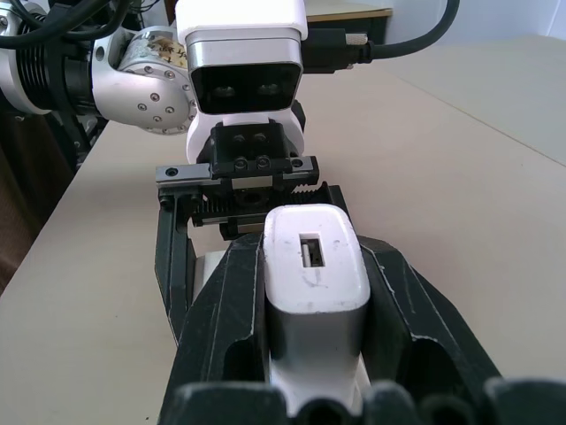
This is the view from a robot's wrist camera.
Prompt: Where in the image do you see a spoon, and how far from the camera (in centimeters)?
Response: Not in this picture.

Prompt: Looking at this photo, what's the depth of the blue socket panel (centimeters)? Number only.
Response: No blue socket panel in this image.

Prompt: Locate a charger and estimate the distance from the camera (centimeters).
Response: <317, 284>, 7.2 cm

